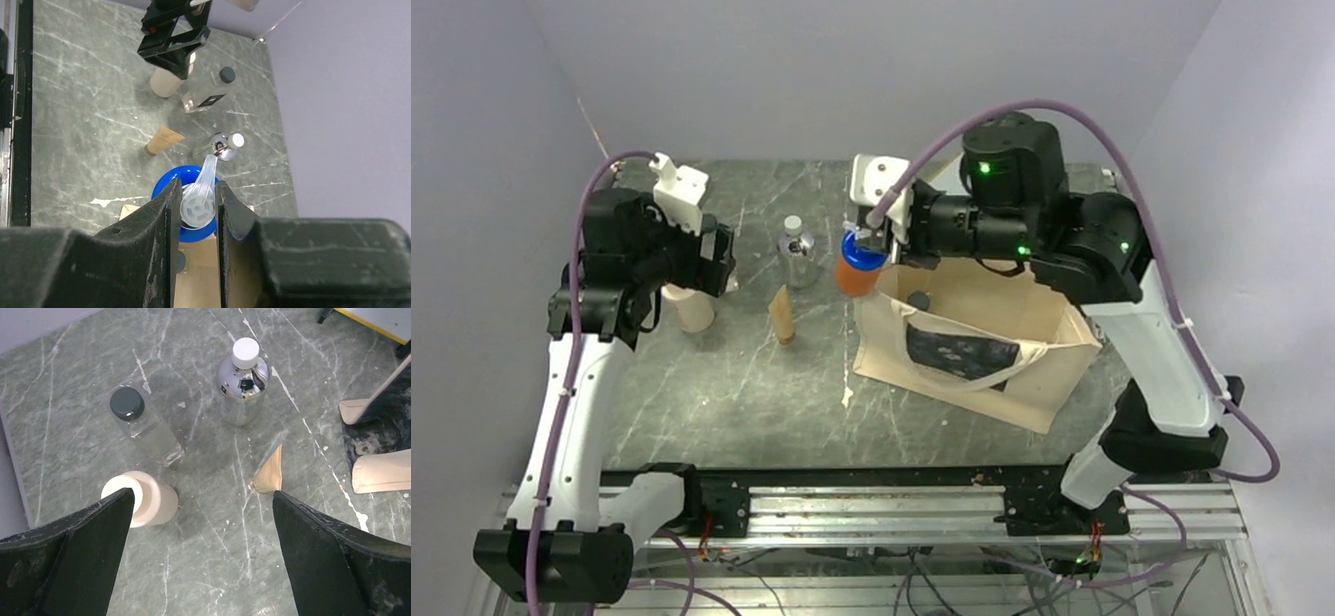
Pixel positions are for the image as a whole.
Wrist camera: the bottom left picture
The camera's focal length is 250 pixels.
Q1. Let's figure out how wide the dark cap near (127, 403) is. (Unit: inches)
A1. 1.5

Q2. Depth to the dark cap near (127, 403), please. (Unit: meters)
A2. 0.268

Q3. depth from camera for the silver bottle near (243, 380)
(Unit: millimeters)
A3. 319

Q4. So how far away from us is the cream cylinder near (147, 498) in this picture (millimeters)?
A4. 286

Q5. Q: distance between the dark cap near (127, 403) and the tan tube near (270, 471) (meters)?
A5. 0.181

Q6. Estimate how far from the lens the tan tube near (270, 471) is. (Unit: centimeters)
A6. 30.5

